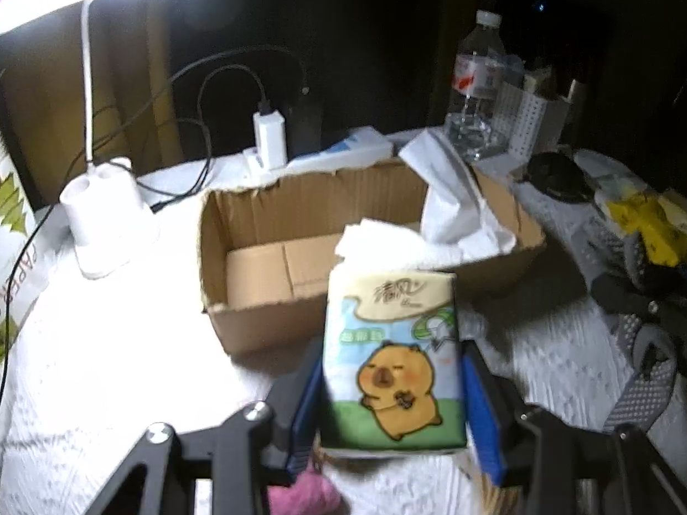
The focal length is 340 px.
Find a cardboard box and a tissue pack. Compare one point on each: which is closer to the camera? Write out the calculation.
Cardboard box: pixel (269, 242), depth ≈ 30.5 cm
Tissue pack: pixel (392, 364), depth ≈ 10.1 cm
Comparison: 10.1 < 30.5
Answer: tissue pack
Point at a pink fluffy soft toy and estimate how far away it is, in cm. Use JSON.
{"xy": [311, 497], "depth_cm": 14.7}
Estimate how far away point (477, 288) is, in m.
0.267
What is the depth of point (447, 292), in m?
0.118
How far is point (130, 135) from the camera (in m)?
0.399
